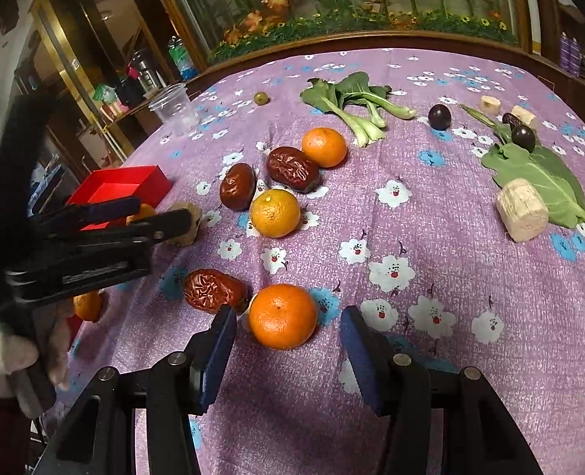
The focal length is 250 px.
(1) Find which of the point at (405,122) and the wrinkly red date at (214,291) lies farther from the camera. Answer in a sentence.
Solution: The point at (405,122) is further.
(2) What's the camera depth reading for the purple cloth at (454,270) (cm)? Answer in a sentence.
Solution: That's 12.2 centimeters.
(3) Could you tell me how far apart the mandarin at (283,317) and the wrinkly red date at (214,291) really are (cm)? Answer in a sentence.
Solution: It's about 4.6 centimeters.
(4) how far away is the mandarin at (283,317) from the camera in this shot
Give it in cm. Tell me briefly.
Solution: About 11.1 centimeters from the camera.
(5) What's the depth of the point at (196,260) in this frame (cm)? Answer in a sentence.
Solution: I'd estimate 18.3 centimeters.
